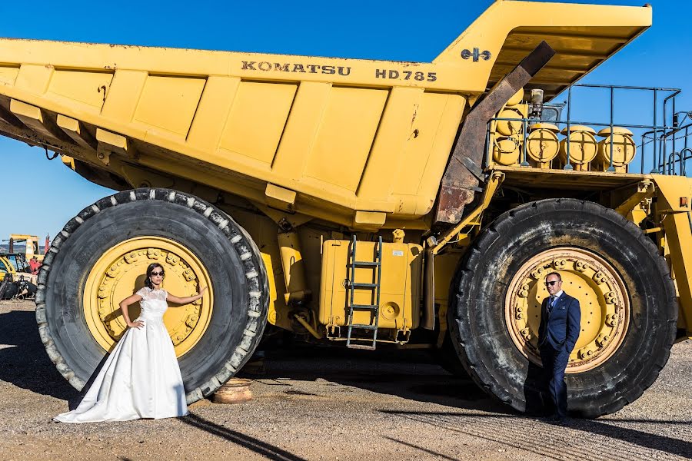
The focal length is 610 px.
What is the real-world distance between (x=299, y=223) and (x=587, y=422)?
10.6ft

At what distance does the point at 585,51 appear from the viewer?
6512 millimetres

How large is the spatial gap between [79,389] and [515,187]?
4.59 meters

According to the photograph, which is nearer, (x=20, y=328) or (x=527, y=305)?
(x=527, y=305)

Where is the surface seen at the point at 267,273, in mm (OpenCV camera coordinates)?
(-775, 420, 6039)

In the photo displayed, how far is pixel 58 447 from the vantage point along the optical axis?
4.22 m

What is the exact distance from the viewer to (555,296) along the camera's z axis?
555 cm

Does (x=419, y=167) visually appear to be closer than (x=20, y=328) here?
Yes

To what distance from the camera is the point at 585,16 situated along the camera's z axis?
19.3 ft

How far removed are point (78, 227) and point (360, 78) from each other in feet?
9.82

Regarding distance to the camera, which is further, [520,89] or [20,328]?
[20,328]

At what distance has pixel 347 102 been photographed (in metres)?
5.85

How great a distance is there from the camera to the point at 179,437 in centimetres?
455

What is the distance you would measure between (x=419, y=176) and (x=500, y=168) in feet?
2.51

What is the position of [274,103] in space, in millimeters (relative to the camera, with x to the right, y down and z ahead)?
(-676, -1210, 5836)

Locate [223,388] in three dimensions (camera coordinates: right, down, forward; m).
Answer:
(-1.18, 1.52, 5.90)

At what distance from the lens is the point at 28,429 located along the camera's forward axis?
15.3 feet

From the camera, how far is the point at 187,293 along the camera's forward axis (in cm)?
572

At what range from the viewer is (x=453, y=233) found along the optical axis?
5844 millimetres

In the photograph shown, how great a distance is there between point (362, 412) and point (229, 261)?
1.83m

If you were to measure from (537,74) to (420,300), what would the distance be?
3222 millimetres
